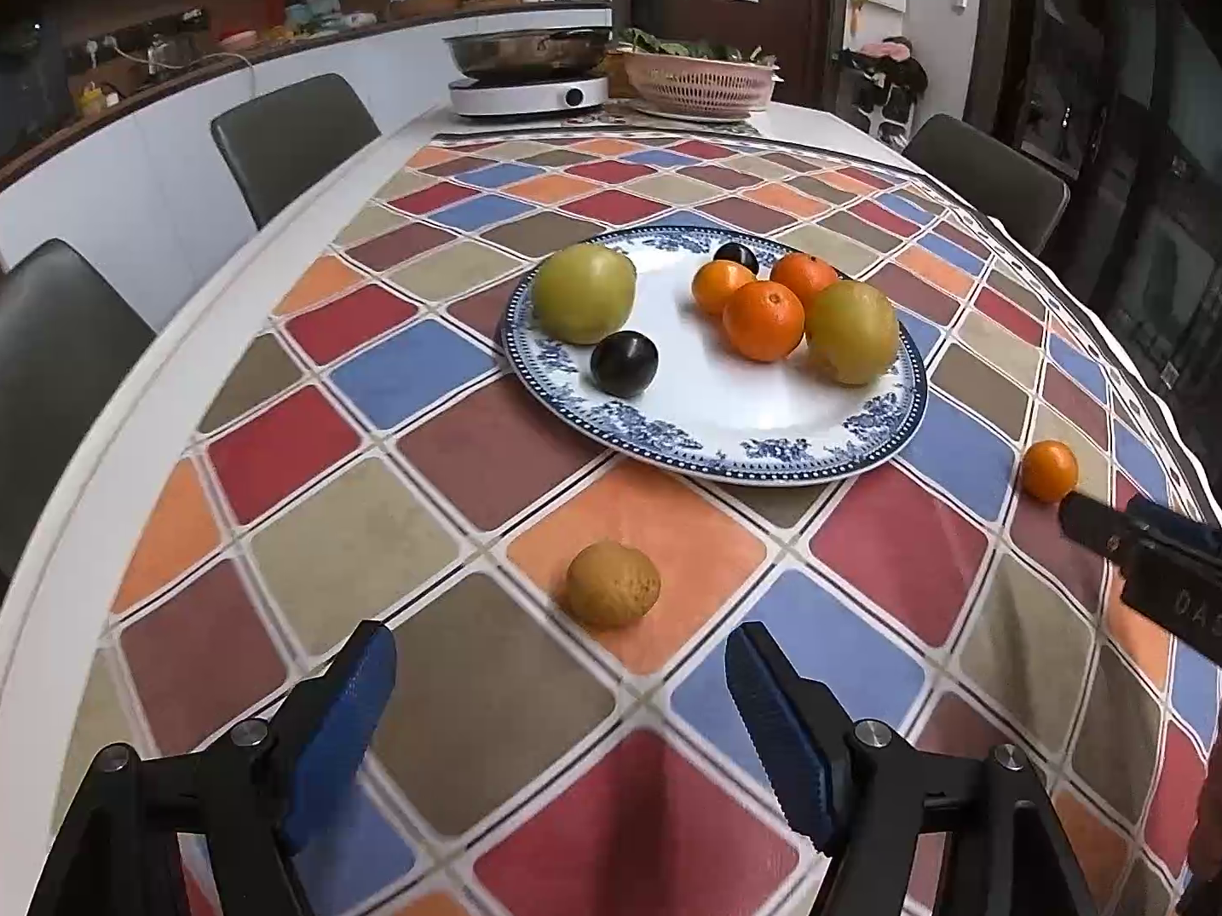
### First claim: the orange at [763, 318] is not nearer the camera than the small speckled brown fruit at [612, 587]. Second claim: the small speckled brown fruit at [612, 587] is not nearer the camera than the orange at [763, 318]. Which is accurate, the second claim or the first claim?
the first claim

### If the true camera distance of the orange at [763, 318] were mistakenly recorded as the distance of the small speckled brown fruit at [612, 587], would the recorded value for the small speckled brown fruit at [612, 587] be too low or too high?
too high

